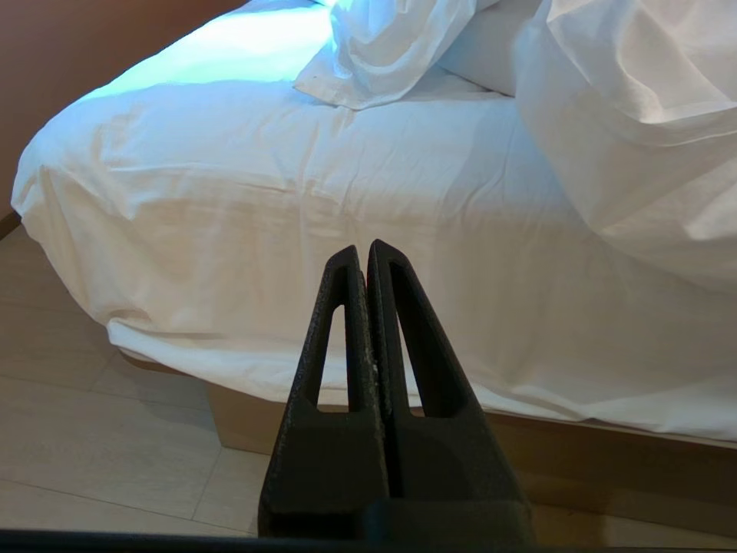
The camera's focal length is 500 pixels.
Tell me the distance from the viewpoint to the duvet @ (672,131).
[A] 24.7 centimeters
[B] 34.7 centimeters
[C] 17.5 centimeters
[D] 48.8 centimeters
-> [A] 24.7 centimeters
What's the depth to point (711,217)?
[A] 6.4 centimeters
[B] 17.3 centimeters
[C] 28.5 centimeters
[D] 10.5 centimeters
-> [C] 28.5 centimeters
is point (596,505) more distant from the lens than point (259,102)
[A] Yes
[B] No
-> [A] Yes
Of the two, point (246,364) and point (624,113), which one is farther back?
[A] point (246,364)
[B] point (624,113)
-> [A] point (246,364)
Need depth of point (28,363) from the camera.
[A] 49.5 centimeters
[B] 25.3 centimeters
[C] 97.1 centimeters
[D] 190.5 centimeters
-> [C] 97.1 centimeters
